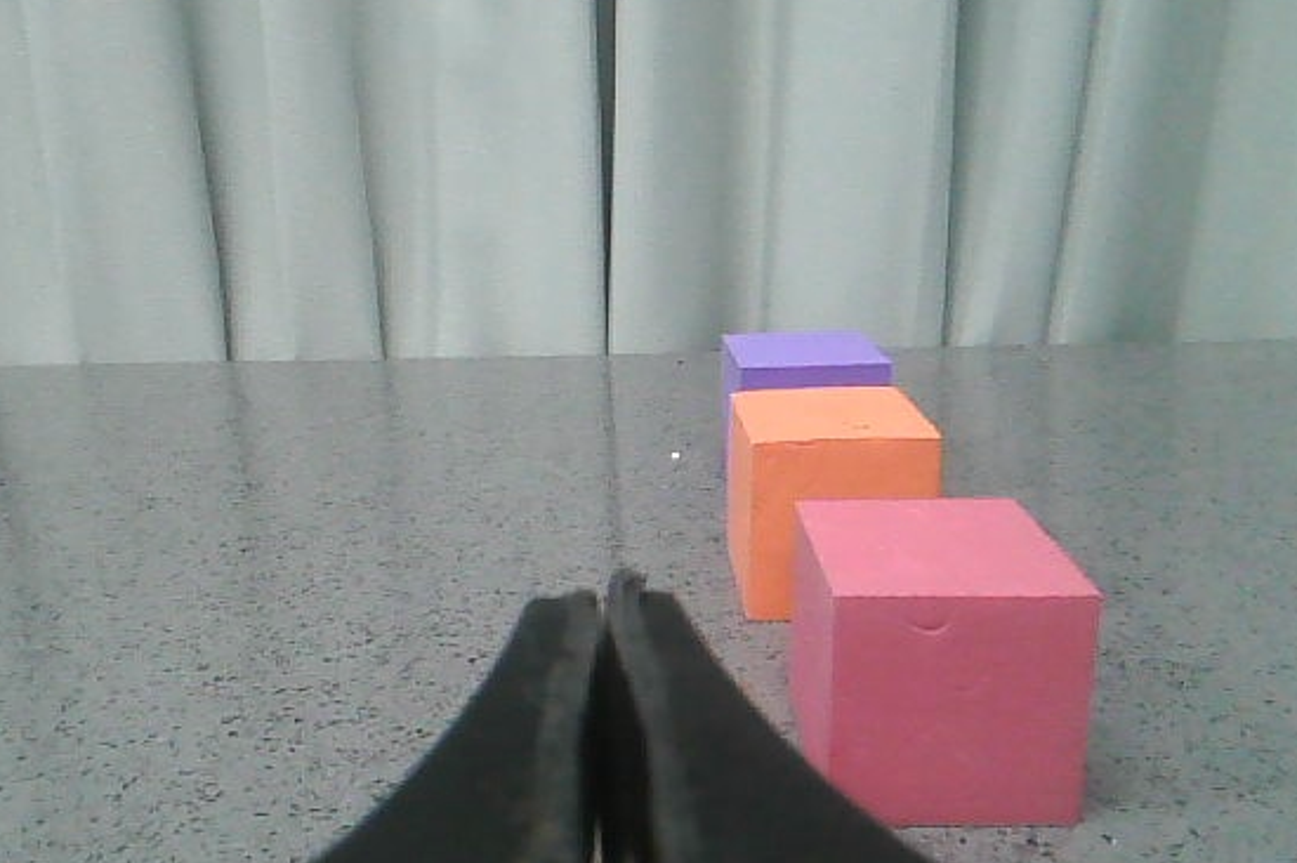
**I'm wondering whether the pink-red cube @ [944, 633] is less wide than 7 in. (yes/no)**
yes

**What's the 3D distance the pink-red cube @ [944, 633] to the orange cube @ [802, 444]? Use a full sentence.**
Between the pink-red cube @ [944, 633] and the orange cube @ [802, 444], the distance is 11.0 cm.

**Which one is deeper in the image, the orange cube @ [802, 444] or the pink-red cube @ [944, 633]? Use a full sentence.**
Between the pink-red cube @ [944, 633] and the orange cube @ [802, 444], the greater distance from the camera belongs to the orange cube.

